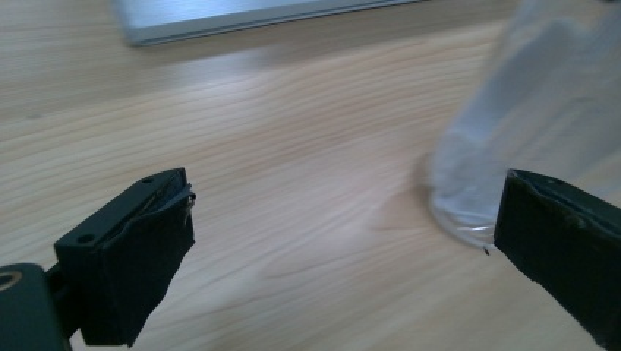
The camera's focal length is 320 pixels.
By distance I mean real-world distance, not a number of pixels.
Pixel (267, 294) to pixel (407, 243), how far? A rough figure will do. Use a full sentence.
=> Measured point to point, pixel (267, 294) and pixel (407, 243) are 8 centimetres apart.
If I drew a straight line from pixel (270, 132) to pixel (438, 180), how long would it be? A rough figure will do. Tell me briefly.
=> Pixel (270, 132) and pixel (438, 180) are 11 centimetres apart.
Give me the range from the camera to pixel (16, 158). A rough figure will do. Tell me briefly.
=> The scene depth at pixel (16, 158) is 16 centimetres.
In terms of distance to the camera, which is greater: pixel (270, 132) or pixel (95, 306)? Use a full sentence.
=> Between pixel (270, 132) and pixel (95, 306), the object deeper in the scene is pixel (270, 132).
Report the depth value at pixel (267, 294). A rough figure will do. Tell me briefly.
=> The camera sees pixel (267, 294) at a depth of 14 centimetres.
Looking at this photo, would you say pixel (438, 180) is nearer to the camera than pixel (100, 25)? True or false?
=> True.
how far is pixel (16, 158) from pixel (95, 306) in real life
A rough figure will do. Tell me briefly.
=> distance from pixel (95, 306) to pixel (16, 158) is roughly 16 centimetres
